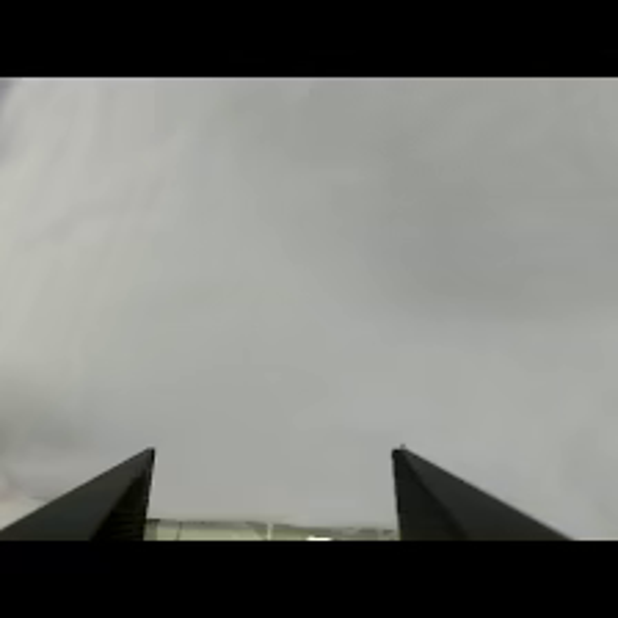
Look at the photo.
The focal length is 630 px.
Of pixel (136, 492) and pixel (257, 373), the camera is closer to pixel (136, 492).
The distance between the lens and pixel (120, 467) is 17.7 cm.
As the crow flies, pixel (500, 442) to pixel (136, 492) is 13.0 cm.
